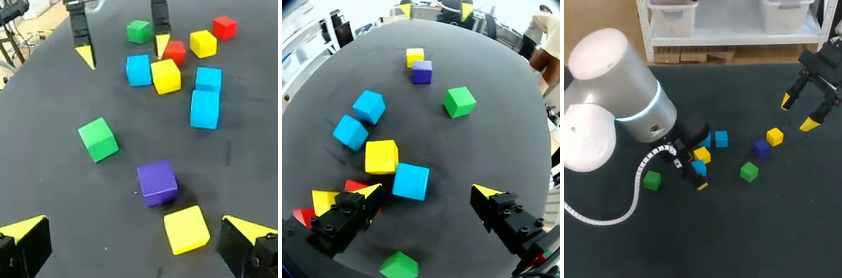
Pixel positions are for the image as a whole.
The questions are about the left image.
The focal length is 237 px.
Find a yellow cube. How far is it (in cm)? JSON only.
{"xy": [186, 229], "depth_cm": 17.1}
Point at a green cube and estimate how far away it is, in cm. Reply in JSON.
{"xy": [99, 140], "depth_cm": 23.4}
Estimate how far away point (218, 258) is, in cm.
17.9
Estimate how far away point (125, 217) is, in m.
0.214
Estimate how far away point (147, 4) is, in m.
0.483
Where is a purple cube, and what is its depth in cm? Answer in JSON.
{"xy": [156, 182], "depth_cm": 19.9}
